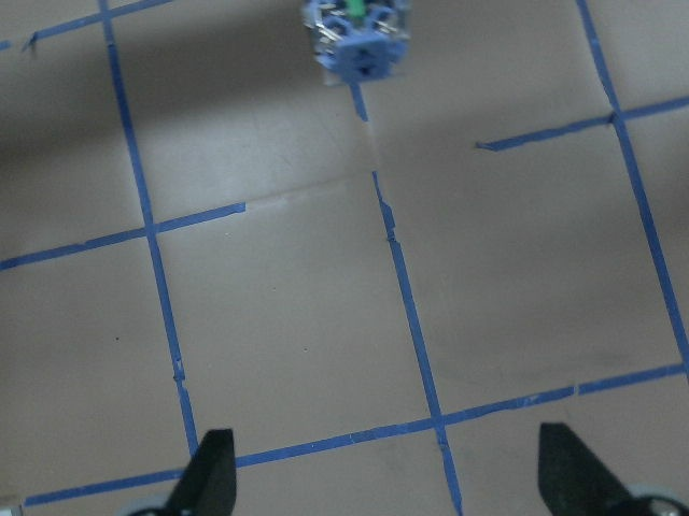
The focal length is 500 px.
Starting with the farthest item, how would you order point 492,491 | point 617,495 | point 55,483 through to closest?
point 55,483 > point 492,491 > point 617,495

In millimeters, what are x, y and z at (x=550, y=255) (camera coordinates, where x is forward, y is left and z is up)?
(479, -192, -1)

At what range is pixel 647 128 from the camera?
48.2cm

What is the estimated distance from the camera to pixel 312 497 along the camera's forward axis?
475 millimetres

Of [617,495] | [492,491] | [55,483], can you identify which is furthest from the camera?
[55,483]

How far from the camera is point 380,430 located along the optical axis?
0.476 meters

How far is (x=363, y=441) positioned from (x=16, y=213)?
1.421 feet

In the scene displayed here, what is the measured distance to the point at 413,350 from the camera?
0.481m

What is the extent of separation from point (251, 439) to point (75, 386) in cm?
18.9

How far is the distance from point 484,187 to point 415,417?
23.3 centimetres

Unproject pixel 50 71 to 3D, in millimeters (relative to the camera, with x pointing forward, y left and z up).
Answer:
(540, 328, 200)

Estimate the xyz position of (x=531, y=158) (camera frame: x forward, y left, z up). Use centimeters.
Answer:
(48.9, -17.7, 9.5)

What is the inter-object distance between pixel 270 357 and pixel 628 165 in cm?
39.6

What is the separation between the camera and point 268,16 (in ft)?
1.724

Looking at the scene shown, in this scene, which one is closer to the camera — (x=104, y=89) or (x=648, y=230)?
(x=648, y=230)

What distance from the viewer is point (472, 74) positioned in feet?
1.645

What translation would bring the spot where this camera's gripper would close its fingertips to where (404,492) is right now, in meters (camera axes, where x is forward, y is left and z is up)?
(0.309, -0.040, -0.165)

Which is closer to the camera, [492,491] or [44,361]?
[492,491]

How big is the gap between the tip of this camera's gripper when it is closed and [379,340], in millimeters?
326

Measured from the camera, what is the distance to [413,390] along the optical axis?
1.565 feet

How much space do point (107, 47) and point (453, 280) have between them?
444 mm

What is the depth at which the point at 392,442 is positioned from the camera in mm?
474

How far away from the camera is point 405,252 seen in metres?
0.490

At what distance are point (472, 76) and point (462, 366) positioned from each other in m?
0.288

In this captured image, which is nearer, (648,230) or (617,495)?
(617,495)

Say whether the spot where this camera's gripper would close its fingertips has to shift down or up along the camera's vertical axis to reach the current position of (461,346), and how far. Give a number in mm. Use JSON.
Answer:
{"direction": "down", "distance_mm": 28}

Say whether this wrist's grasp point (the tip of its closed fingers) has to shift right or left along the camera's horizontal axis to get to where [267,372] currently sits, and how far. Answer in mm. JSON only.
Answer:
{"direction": "left", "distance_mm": 93}
